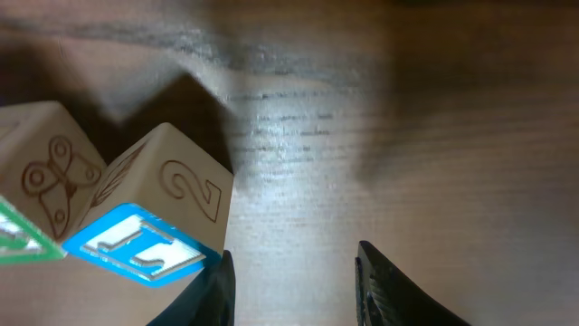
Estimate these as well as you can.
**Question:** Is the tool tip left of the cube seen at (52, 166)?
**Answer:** No

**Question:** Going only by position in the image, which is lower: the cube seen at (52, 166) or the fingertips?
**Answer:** The fingertips

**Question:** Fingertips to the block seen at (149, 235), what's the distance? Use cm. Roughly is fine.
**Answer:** 4

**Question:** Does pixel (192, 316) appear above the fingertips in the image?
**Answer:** No

